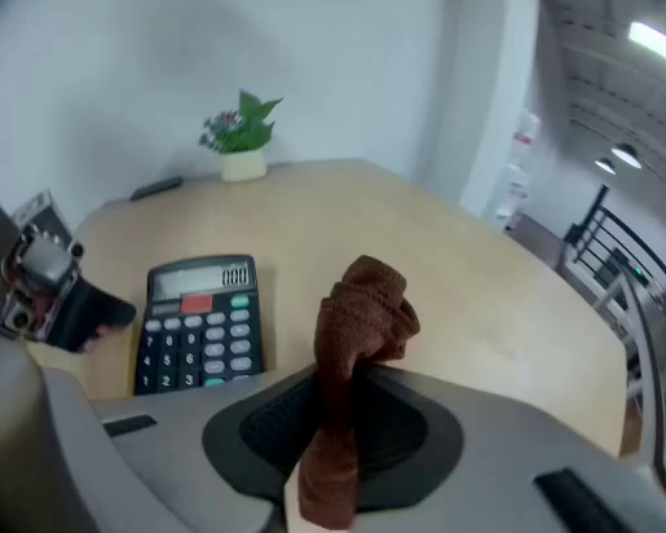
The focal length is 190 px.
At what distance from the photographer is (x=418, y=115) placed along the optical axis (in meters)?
0.752

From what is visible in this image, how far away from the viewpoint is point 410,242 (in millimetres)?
309

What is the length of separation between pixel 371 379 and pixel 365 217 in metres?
0.326

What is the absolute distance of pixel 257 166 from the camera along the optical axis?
0.444m

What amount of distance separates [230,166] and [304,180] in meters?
0.202

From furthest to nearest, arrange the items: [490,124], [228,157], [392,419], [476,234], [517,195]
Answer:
1. [517,195]
2. [490,124]
3. [228,157]
4. [476,234]
5. [392,419]

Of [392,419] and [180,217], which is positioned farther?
[180,217]

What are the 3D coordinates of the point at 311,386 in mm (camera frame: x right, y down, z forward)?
(-11, 59, 88)

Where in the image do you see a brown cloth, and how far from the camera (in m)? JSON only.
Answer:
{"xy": [360, 321], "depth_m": 0.094}

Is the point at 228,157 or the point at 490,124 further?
the point at 490,124

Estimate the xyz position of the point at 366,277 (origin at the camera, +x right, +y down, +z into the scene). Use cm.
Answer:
(1.8, 0.6, 10.3)

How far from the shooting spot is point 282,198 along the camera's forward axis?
16.65 inches

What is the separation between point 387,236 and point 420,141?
878 mm

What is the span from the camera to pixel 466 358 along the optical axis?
16.0cm

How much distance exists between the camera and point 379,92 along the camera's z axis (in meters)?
0.604

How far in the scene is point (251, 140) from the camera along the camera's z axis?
0.394 meters

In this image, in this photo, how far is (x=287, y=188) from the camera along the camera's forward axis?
47.8cm

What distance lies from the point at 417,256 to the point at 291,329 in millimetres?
208
